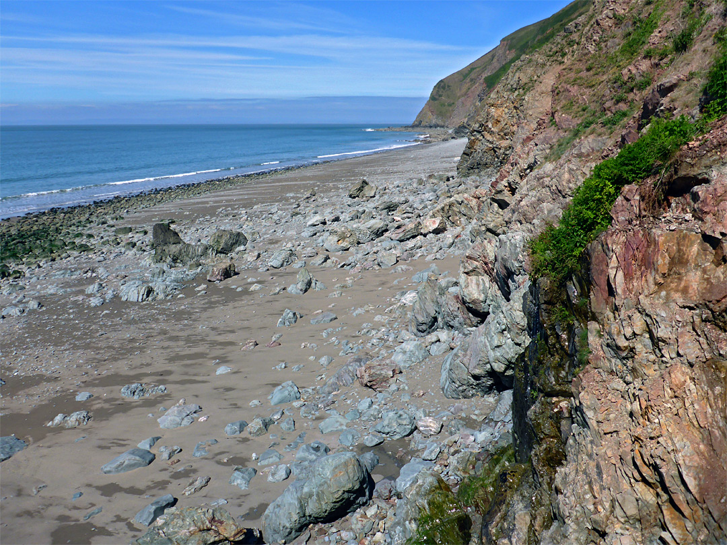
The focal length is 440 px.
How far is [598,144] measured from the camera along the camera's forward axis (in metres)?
9.58

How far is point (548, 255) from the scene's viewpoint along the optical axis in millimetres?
5578

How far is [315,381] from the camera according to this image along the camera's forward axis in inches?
375

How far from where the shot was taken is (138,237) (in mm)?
26469

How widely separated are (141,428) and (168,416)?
0.57 metres

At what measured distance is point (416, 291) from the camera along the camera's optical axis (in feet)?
39.4

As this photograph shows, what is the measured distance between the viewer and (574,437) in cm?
414

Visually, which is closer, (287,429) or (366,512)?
(366,512)

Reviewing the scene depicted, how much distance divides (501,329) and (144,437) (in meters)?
7.02

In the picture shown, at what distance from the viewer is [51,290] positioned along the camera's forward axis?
60.6 ft

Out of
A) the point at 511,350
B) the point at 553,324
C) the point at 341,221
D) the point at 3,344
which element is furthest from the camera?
the point at 341,221

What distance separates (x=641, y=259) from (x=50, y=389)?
1269 cm

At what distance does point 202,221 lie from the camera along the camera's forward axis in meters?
29.3

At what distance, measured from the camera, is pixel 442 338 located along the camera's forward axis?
949 cm

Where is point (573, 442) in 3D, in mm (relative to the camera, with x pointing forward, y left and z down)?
(4129, -1951, 1581)

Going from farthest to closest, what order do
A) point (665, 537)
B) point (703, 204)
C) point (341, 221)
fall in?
point (341, 221), point (703, 204), point (665, 537)

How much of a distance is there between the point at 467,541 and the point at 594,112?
1106cm

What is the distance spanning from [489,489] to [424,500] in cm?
83

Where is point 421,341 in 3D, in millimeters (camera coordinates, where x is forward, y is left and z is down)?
(9625, -1248, 1496)

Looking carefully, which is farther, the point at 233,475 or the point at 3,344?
the point at 3,344

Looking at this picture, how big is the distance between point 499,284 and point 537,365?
10.8 ft

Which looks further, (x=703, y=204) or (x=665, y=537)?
(x=703, y=204)

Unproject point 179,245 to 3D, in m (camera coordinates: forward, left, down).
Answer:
(20.25, 8.40, -1.21)
